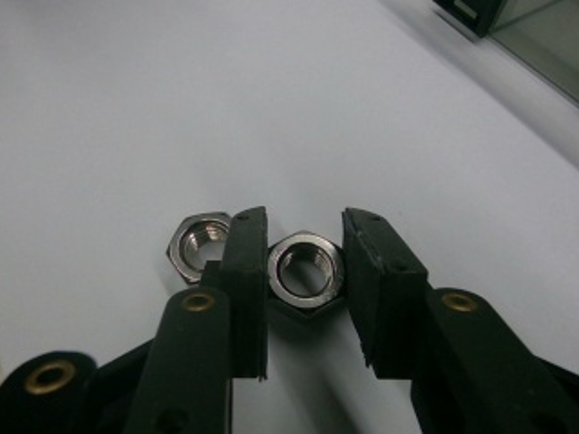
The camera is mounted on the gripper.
### hey which is further back, the point at 51,219 or the point at 333,22
Reply in plain English.
In this photo, of the point at 51,219 and the point at 333,22, the more distant one is the point at 333,22.

### hey which is further back, the point at 266,64 or the point at 225,315
Reply in plain English.
In this photo, of the point at 266,64 and the point at 225,315, the more distant one is the point at 266,64.

### hey which is further back, the point at 257,297 or the point at 96,319
Reply in plain English.
In this photo, of the point at 257,297 and the point at 96,319, the more distant one is the point at 96,319.

### the depth at the point at 496,270? Reply in plain English.
The distance from the camera to the point at 496,270 is 11.7 cm.

### In the actual world, the point at 266,64 is how far from the point at 96,319? Reply in plain English.
The segment joining the point at 266,64 and the point at 96,319 has a length of 11.2 cm.

